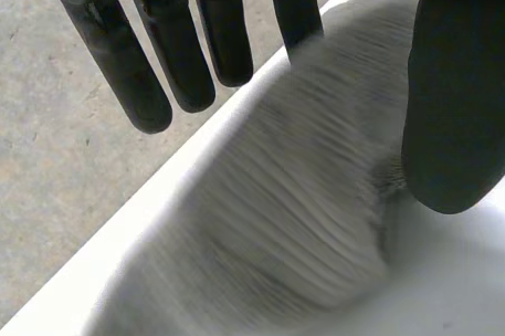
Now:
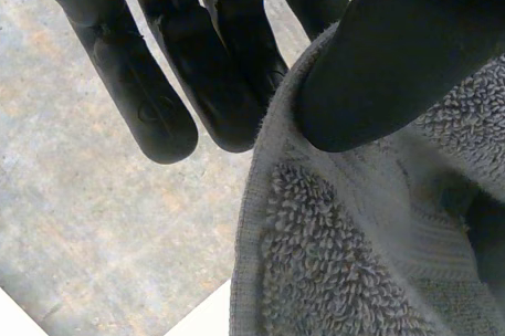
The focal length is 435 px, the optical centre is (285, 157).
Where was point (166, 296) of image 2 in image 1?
[7, 277]
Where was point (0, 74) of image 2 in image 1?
out of view
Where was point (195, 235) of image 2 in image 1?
[33, 207]
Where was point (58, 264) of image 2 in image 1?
out of view
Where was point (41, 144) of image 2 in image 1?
out of view
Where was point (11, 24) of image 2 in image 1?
out of view
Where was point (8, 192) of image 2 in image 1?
out of view
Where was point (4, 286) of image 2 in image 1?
out of view
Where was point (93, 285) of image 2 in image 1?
out of view
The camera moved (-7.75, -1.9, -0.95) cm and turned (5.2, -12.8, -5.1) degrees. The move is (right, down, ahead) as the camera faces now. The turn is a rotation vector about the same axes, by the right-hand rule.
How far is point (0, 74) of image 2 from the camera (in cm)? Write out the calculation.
In image 1: out of view, so can't triangulate
Depth ≈ 59.4 cm
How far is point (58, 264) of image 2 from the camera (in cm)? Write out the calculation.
In image 1: out of view, so can't triangulate
Depth ≈ 61.8 cm
